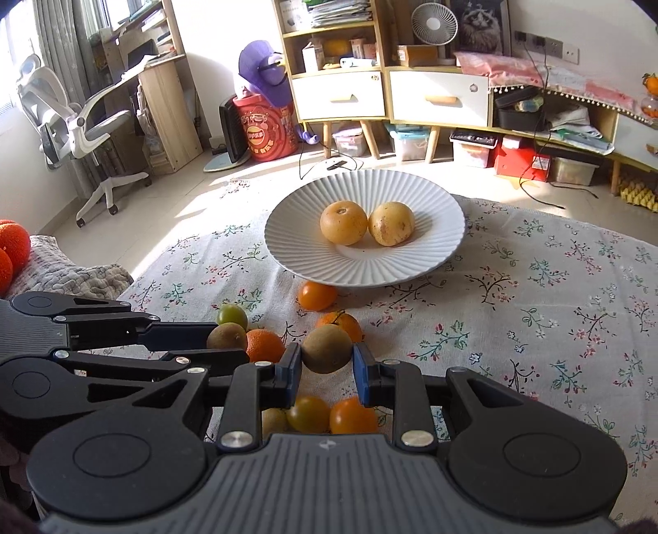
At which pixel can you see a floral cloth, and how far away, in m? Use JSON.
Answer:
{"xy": [535, 308], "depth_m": 0.235}

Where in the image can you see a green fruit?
[232,315]

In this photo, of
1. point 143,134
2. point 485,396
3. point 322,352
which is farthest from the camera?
point 143,134

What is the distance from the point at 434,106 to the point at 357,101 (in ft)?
0.95

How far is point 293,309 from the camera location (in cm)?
28.4

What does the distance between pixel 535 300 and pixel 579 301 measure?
5.6 cm

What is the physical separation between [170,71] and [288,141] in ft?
3.07

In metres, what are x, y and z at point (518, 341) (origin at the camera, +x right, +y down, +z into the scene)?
(0.161, 0.052, 0.217)

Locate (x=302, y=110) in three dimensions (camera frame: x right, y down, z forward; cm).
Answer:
(-9.7, -69.0, 111.9)

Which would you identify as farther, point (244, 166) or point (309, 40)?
point (244, 166)

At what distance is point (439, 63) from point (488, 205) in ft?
2.88

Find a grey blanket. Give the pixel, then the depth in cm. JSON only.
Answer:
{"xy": [70, 271], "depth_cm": 34.5}

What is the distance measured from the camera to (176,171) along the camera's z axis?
161.0 centimetres

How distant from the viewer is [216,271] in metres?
0.34

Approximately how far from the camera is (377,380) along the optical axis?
4.02 inches

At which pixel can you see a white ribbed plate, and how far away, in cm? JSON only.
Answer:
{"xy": [432, 250], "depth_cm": 27.1}

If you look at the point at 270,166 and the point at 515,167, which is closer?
the point at 515,167

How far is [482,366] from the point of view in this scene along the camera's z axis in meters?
0.20

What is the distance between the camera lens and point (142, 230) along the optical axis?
117.4cm

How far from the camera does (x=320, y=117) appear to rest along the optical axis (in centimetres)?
111.7

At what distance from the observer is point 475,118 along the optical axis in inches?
35.26

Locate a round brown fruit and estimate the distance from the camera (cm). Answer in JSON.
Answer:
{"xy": [224, 334], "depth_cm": 17.3}
